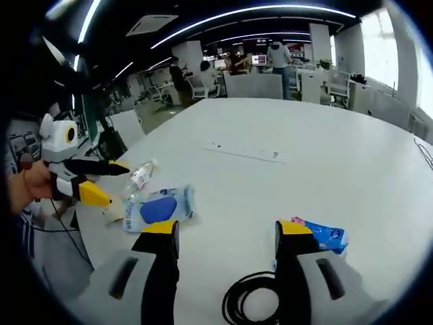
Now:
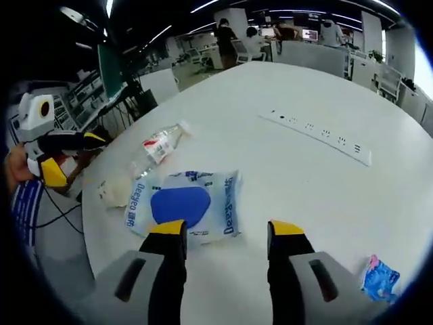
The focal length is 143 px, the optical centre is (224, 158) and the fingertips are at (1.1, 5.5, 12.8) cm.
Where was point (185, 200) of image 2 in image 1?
[162, 205]
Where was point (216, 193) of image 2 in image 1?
[179, 198]
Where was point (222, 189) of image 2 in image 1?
[182, 195]
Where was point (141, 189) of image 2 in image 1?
[132, 205]
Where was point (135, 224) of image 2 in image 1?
[132, 227]
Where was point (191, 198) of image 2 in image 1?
[165, 204]
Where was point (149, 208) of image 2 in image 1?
[140, 216]
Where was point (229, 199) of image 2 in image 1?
[186, 198]
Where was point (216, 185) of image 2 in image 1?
[179, 194]
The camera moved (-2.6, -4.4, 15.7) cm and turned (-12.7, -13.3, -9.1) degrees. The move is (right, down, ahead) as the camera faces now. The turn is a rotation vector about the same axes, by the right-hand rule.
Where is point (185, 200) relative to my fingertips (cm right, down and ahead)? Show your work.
Same point in image 1: (162, 205)
Lens distortion: too large to triangulate
Depth ≈ 21.2 cm
Right of the camera ≈ -6.0 cm
Down from the camera ≈ 6.7 cm
From the fingertips = (right, down, depth) − fingertips = (-6.0, 6.7, 21.2) − (1.1, 5.5, 12.8) = (-7.1, 1.2, 8.4) cm
Would closing now pinch that exact spot? no
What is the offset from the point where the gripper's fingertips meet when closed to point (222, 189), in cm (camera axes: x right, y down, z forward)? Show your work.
Same point in image 1: (182, 195)
Lens distortion: small
Without the rotation = (182, 195) rotated by (12.7, 13.3, 9.1) degrees = (214, 158)
Disparity in y = 158 − 189 = -31 px
Pixels from centre = 158 − 158 = 0 px
Depth = (focal length × move down − pixels from centre × move ahead) / disparity = (143 × (-4.4) − 0 × 15.7) / (-31) = (-629.2 − 0) / (-31) = -629.2 / (-31) = 20.3 cm
Right of the camera ≈ -0.3 cm
Down from the camera ≈ 4.6 cm
From the fingertips = (right, down, depth) − fingertips = (-0.3, 4.6, 20.3) − (1.1, 5.5, 12.8) = (-1.4, -0.9, 7.5) cm
Would closing now pinch that exact spot? no
